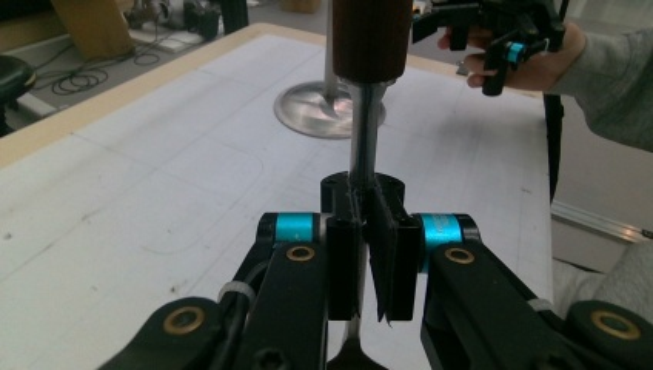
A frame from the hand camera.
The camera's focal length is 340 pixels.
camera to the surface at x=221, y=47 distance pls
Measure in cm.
62

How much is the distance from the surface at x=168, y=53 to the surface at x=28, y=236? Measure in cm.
217

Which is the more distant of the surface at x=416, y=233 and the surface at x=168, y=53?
surface at x=168, y=53

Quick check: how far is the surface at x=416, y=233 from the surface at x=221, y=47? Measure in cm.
65

